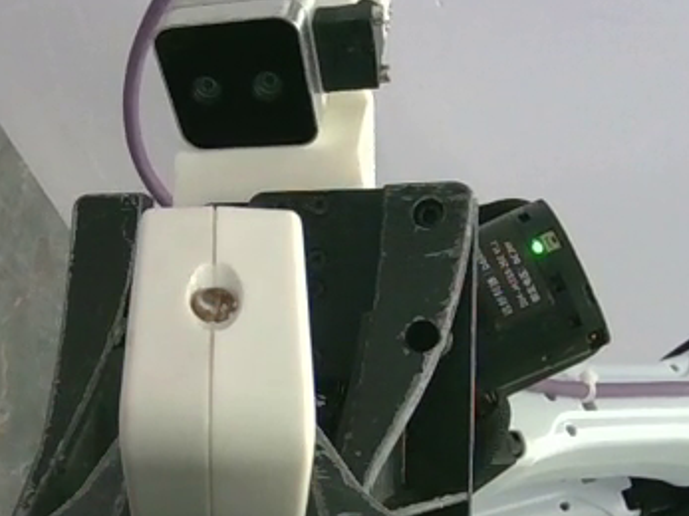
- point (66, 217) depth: 0.775 m
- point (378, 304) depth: 0.204 m
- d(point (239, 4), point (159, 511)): 0.167 m
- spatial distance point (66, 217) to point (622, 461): 0.536 m
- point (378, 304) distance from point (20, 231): 0.541 m
